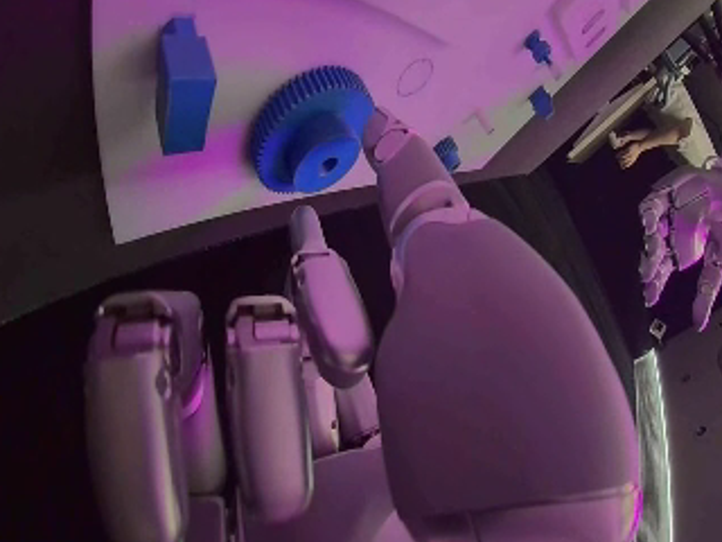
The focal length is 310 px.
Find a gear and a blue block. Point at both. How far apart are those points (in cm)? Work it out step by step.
Gear: at (310, 134), depth: about 12.1 cm
Blue block: at (183, 86), depth: about 6.1 cm
Gap in the image plane: about 2.0 cm
Depth gap = 12.1 - 6.1 = 6.0 cm
Total distance = sqrt(gap in the image plane^2 + depth gap^2) = sqrt(2.0^2 + 6.0^2) = 6.3 cm
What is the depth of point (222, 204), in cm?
14.7
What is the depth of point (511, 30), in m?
0.165
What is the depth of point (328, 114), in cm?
12.3
